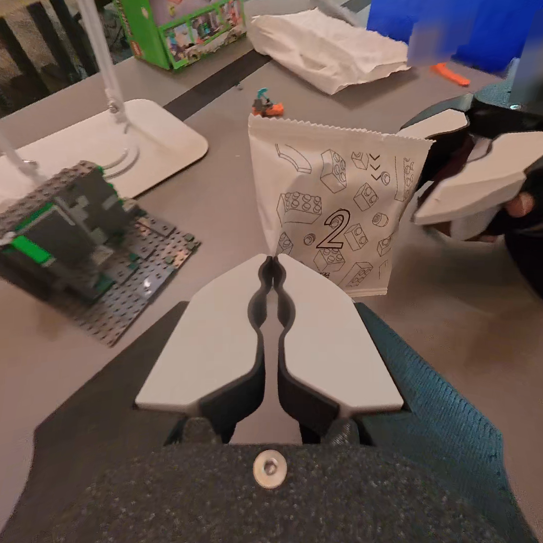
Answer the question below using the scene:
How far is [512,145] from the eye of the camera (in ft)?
0.52

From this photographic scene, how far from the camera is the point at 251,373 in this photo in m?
0.07

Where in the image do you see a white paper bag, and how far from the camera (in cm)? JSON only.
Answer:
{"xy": [334, 204], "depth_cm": 14.4}

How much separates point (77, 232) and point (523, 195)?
1.121 ft

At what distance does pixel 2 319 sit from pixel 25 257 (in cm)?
7.8

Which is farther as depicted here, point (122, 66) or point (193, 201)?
point (122, 66)

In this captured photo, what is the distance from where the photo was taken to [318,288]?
0.336 feet

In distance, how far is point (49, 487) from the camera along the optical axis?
0.05 meters

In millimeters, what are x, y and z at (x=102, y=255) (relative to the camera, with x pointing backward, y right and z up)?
(-278, -168, 15)

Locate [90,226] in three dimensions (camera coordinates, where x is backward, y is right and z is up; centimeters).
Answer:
(-26.4, -17.0, 4.2)

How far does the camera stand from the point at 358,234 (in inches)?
6.27

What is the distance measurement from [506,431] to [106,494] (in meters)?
0.28

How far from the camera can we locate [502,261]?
0.964ft

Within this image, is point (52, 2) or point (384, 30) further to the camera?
point (52, 2)

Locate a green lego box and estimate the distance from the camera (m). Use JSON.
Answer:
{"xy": [187, 7], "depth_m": 0.426}

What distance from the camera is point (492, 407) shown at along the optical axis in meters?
0.22

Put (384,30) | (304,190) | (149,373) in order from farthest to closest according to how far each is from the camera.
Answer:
1. (384,30)
2. (304,190)
3. (149,373)

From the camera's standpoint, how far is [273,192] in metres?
0.12

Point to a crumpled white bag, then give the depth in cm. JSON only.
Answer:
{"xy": [327, 46], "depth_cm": 43.2}

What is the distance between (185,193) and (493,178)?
0.954 ft
